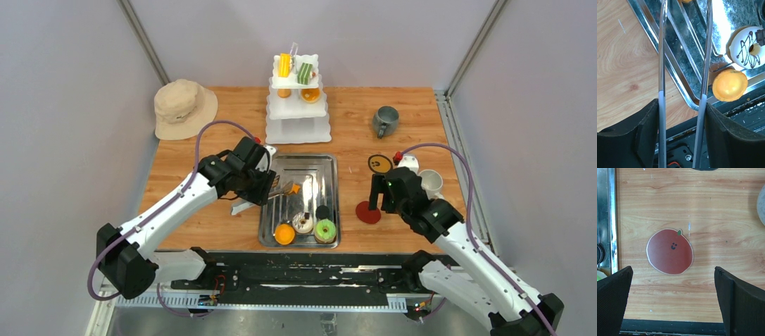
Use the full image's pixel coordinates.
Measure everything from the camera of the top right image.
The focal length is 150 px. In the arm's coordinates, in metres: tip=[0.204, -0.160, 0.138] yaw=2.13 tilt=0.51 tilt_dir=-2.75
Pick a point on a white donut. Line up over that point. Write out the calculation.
White donut: pixel (751, 52)
Spot straight below the gripper: (676, 70)
Error right in the picture ≈ 0.126 m
Error up in the picture ≈ 0.035 m
Picture right, in the arm's axes = (cos(yaw), sin(yaw)) = (cos(2.13), sin(2.13)) = (-0.531, 0.848)
Picture up, in the arm's axes = (-sin(yaw), cos(yaw)) = (-0.848, -0.531)
Move = error right * picture right + error up * picture up = 0.126 * (-0.531, 0.848) + 0.035 * (-0.848, -0.531) = (-0.097, 0.088) m
Target = tip + move = (0.204, -0.160) + (-0.097, 0.088) = (0.107, -0.072) m
Distance to move = sqrt((-0.097)^2 + 0.088^2) = 0.131 m
Lined up already (within 0.02 m)? 0.131 >= 0.02, so no
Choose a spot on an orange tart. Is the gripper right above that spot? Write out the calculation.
Orange tart: pixel (730, 84)
Spot straight below the gripper: (676, 70)
Error right in the picture ≈ 0.090 m
Error up in the picture ≈ -0.020 m
Picture right, in the arm's axes = (cos(yaw), sin(yaw)) = (cos(2.13), sin(2.13)) = (-0.531, 0.848)
Picture up, in the arm's axes = (-sin(yaw), cos(yaw)) = (-0.848, -0.531)
Move = error right * picture right + error up * picture up = 0.090 * (-0.531, 0.848) + (-0.020) * (-0.848, -0.531) = (-0.031, 0.087) m
Target = tip + move = (0.204, -0.160) + (-0.031, 0.087) = (0.173, -0.073) m
Distance to move = sqrt((-0.031)^2 + 0.087^2) = 0.092 m
Lined up (within 0.02 m)? 0.092 >= 0.02, so no
